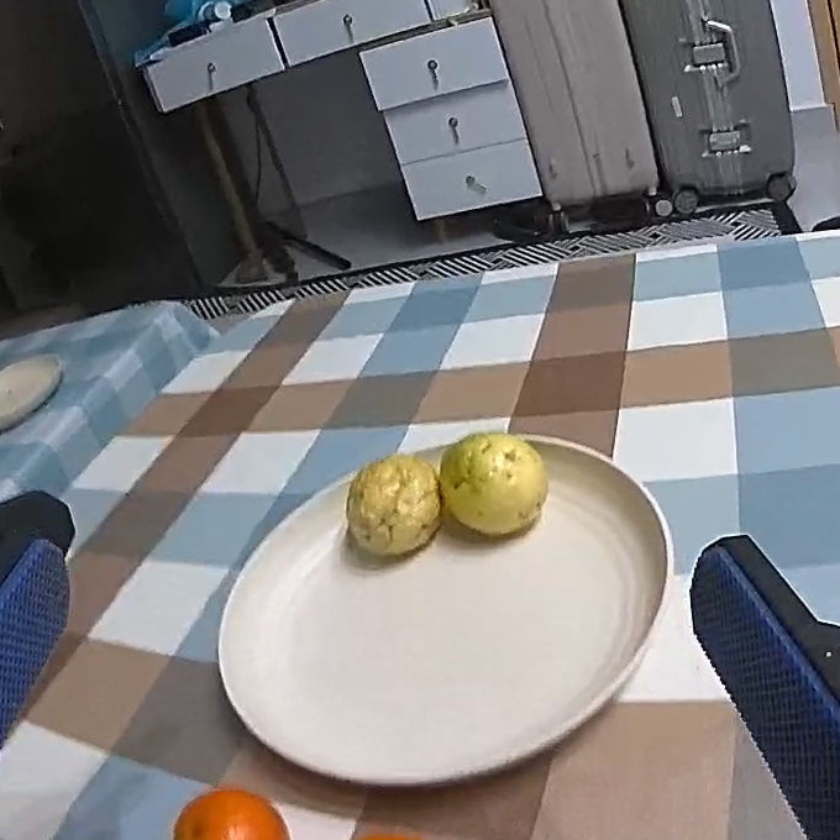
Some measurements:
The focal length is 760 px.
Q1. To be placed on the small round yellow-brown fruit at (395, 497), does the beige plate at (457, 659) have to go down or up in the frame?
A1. up

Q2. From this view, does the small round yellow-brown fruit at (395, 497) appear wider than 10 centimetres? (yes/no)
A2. no

